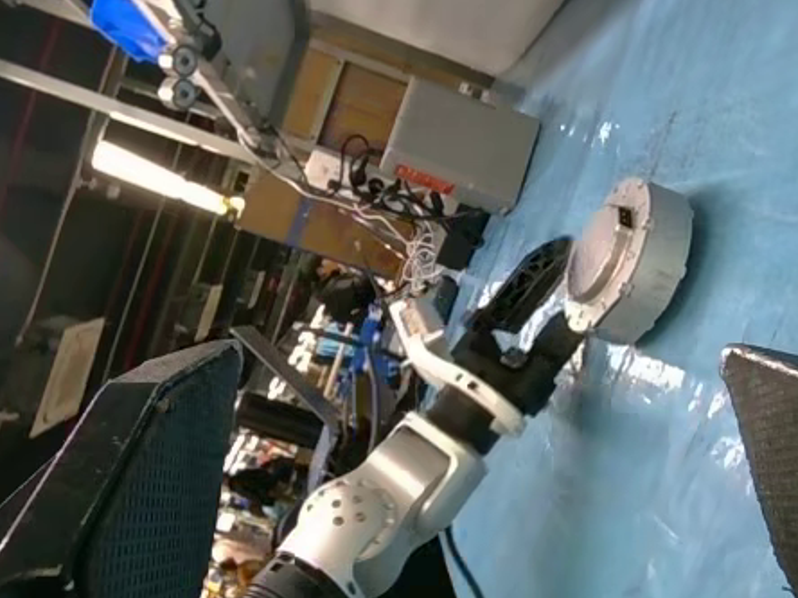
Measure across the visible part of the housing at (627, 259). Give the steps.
Physical span ~ 8.9 cm
Edge pixels: (605, 340), (650, 181)
Apparent span = sqrt((650 - 605)**2 + (340 - 181)**2) = 165 px
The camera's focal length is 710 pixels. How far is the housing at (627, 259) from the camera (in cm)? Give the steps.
Distance from the camera = focal length * physical span / apparent span = 710 * 8.9 / 165 = 38.3 cm
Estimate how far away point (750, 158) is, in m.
0.355
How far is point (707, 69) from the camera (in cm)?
45.1
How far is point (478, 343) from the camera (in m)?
0.437
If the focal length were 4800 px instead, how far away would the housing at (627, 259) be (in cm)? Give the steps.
Distance from the camera = focal length * physical span / apparent span = 4800 * 8.9 / 165 = 258.9 cm
